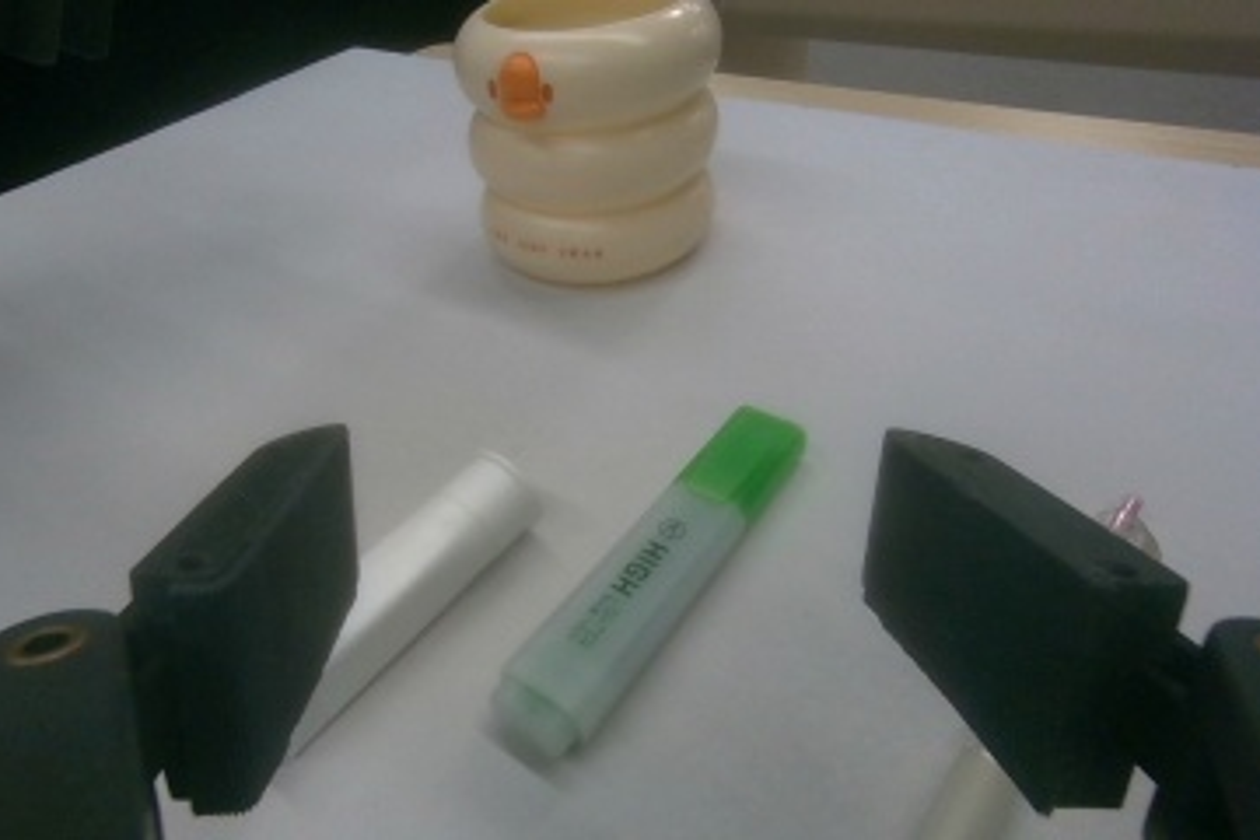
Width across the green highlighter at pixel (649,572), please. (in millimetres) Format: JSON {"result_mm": 23}
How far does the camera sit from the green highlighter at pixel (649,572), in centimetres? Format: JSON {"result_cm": 19.1}
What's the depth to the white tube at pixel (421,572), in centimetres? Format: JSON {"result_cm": 19.2}
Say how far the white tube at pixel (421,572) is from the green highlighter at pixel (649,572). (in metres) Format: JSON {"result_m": 0.057}
